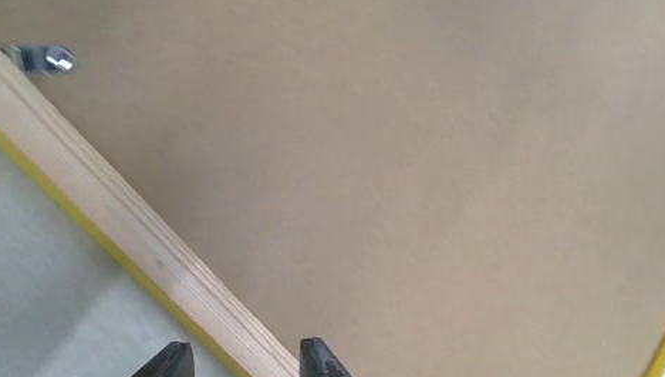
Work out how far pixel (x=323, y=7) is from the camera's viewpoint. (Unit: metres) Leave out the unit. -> 0.228
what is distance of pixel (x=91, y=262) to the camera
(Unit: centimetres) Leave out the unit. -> 18.1
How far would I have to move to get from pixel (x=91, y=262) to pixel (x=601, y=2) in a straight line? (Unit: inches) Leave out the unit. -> 11.2
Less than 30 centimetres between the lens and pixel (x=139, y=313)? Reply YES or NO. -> YES
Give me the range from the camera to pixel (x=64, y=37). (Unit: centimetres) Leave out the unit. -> 17.6
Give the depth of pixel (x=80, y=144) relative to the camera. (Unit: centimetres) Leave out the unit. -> 17.6
